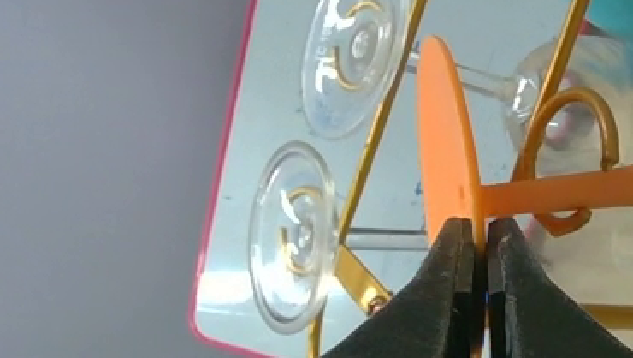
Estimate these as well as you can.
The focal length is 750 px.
Query: Determine whether the spot at pixel (495, 256) or the spot at pixel (406, 345) is closer to the camera.
Result: spot at pixel (406, 345)
Query: Who's farther from the camera here, the spot at pixel (206, 110) or the spot at pixel (325, 269)?
Result: spot at pixel (206, 110)
Query: Could you work out the distance between the spot at pixel (325, 269) and the spot at pixel (406, 345), in inches?
Result: 7.6
Query: 70in: is the spot at pixel (130, 91) farther than that from the camera? Return a boolean.
Result: false
Query: Determine whether the spot at pixel (272, 228) is positioned at a distance of less than 6in from the camera. Return a boolean.
Result: false
